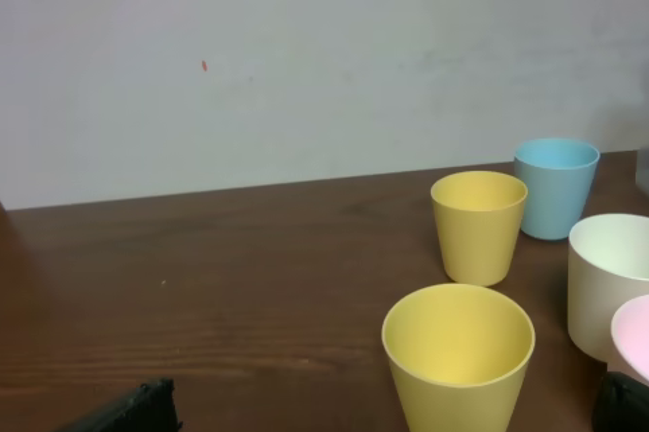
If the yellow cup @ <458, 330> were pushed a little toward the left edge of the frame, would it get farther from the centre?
No.
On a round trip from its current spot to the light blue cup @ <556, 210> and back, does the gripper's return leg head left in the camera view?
Yes.
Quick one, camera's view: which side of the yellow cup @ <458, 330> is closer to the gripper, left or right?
Left.
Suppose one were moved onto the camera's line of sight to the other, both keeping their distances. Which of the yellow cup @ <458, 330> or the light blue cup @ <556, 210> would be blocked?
The light blue cup.
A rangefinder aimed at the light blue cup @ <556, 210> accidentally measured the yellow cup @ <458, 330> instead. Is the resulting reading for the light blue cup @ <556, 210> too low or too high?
Too low.
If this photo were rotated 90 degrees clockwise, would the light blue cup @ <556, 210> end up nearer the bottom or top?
Bottom.
